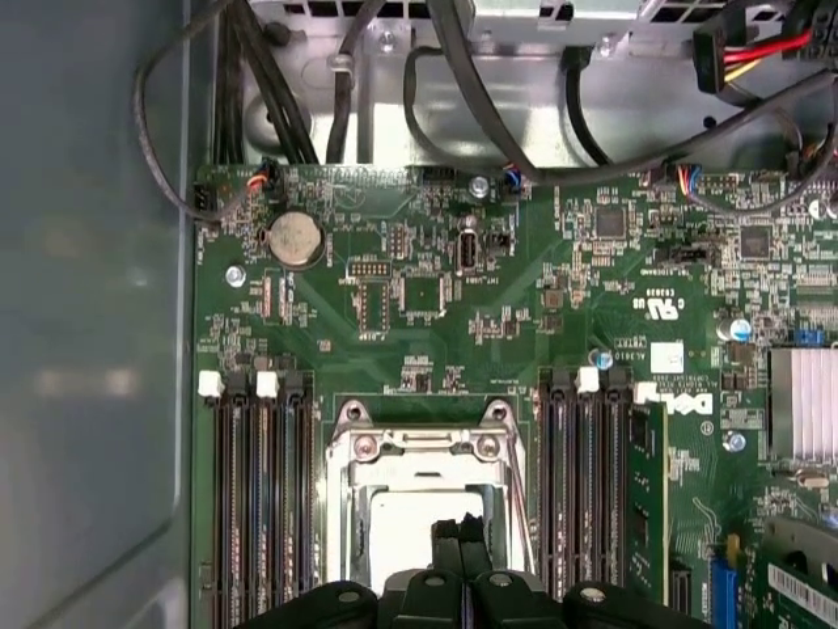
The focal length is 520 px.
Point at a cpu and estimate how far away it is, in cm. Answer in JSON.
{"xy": [400, 526], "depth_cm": 19.1}
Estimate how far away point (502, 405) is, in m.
0.199
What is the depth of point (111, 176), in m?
0.151
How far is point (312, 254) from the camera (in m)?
0.196
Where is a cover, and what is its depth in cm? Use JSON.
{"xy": [419, 450], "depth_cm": 19.4}
